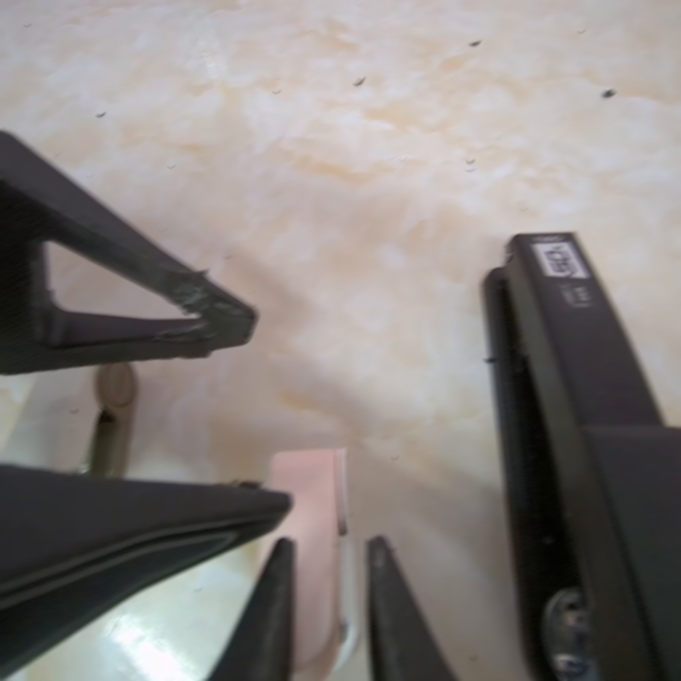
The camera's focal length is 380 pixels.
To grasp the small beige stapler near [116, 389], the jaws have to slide left.
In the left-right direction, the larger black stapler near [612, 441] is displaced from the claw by seven centimetres to the right.
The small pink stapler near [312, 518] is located two centimetres from the end effector's fingertips.
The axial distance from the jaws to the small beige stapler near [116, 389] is eight centimetres.
